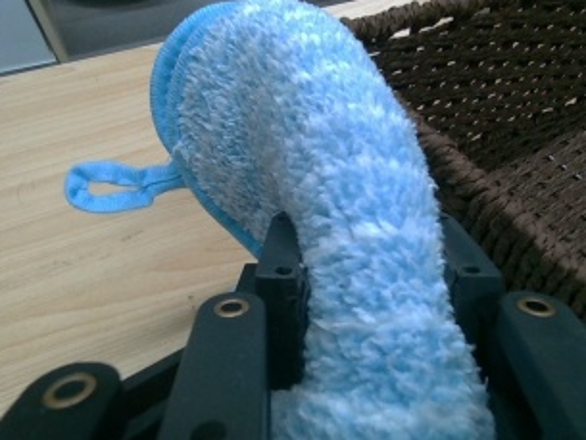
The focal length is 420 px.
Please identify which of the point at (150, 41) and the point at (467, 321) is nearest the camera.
The point at (467, 321).
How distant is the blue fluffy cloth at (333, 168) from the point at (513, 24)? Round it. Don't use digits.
Nine inches.
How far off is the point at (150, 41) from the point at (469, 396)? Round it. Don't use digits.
Sixty-five inches.
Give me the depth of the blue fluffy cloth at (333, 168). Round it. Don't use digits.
Three inches.
